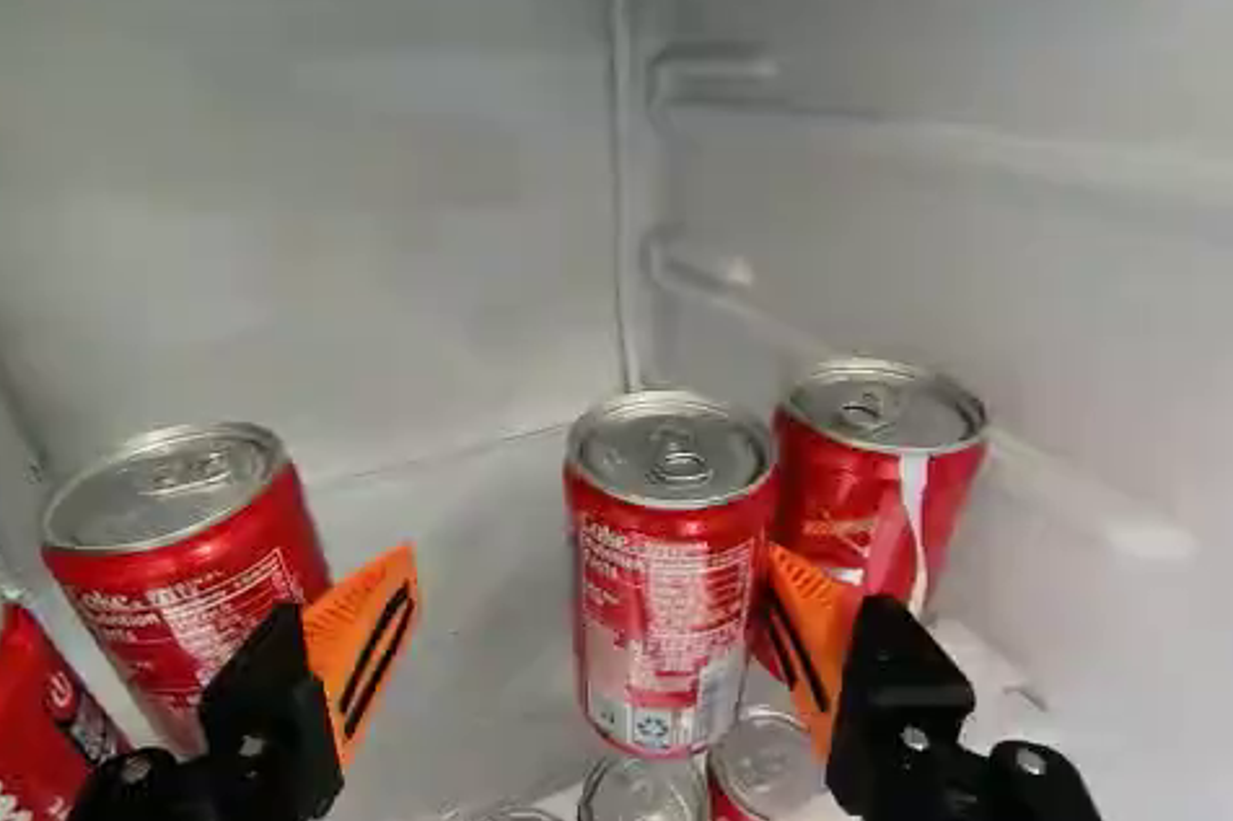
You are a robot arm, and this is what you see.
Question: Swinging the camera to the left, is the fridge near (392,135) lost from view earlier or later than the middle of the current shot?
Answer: later

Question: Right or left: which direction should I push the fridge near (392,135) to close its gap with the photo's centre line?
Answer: right

